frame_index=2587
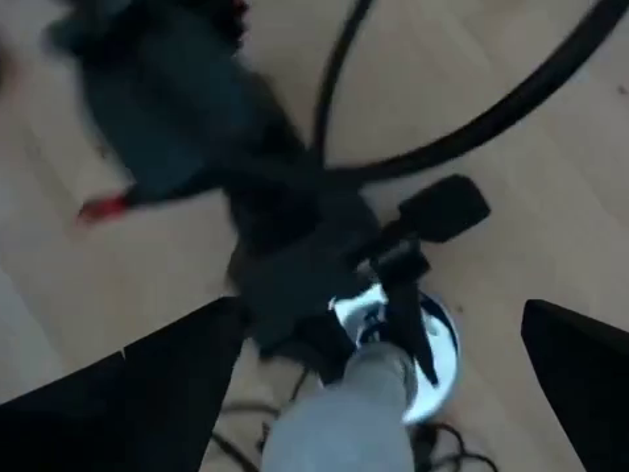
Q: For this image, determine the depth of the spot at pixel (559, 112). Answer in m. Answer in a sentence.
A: Seen from the camera, the spot at pixel (559, 112) lies at a depth of 0.275 m.
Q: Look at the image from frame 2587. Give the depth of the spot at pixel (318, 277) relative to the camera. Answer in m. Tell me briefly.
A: The depth of the spot at pixel (318, 277) is 0.176 m.
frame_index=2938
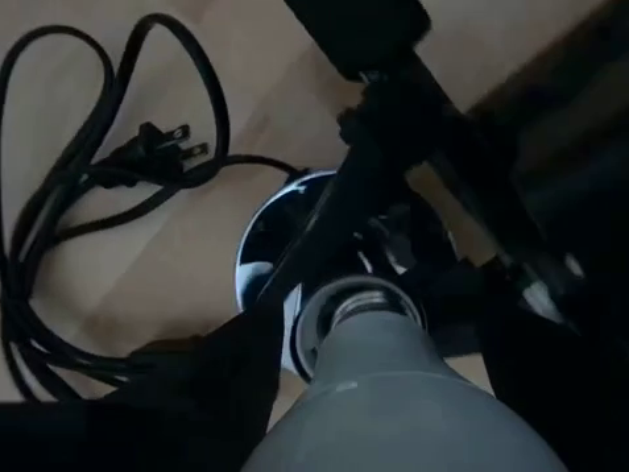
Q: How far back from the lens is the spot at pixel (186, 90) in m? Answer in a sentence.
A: The camera depth at the spot at pixel (186, 90) is 0.202 m.
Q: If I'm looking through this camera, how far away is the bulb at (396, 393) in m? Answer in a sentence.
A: The z-distance from the camera to the bulb at (396, 393) is 0.062 m.
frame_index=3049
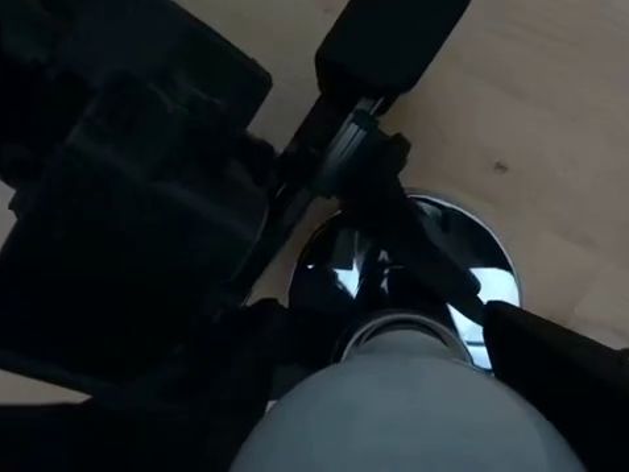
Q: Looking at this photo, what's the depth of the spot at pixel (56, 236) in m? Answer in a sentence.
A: Seen from the camera, the spot at pixel (56, 236) lies at a depth of 0.065 m.
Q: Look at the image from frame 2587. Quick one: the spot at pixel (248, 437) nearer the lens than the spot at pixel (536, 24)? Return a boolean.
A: False
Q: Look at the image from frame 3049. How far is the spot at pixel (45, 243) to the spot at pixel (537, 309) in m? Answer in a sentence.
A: A string stretched from the spot at pixel (45, 243) to the spot at pixel (537, 309) would measure 0.187 m.
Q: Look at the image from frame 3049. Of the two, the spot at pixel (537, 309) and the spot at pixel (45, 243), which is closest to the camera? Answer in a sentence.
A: Between the spot at pixel (537, 309) and the spot at pixel (45, 243), the one that comes first in depth is the spot at pixel (45, 243).
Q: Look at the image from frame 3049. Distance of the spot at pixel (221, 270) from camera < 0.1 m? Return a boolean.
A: True
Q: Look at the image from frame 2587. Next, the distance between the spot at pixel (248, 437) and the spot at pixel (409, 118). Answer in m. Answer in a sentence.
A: As the crow flies, the spot at pixel (248, 437) to the spot at pixel (409, 118) is 0.263 m.
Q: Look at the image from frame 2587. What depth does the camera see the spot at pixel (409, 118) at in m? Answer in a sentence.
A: The camera is separated from the spot at pixel (409, 118) by 0.296 m.
